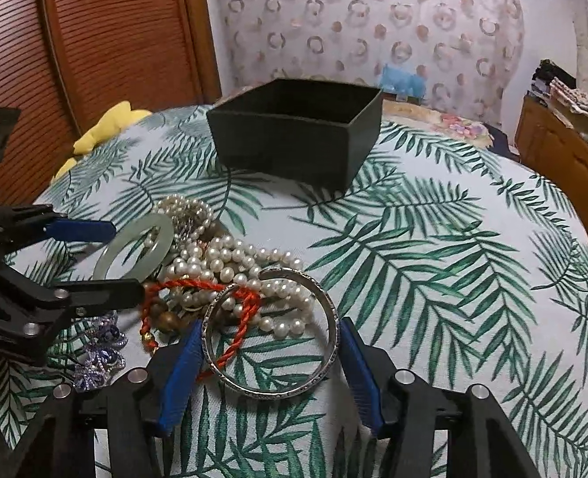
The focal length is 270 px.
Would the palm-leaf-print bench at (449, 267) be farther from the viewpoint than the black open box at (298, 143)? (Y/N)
N
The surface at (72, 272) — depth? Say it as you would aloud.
Seventeen centimetres
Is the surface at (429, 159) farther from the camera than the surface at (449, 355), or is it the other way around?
The surface at (429, 159)
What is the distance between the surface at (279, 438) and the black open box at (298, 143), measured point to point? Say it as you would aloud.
Nineteen centimetres
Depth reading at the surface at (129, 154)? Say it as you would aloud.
Thirty-one centimetres
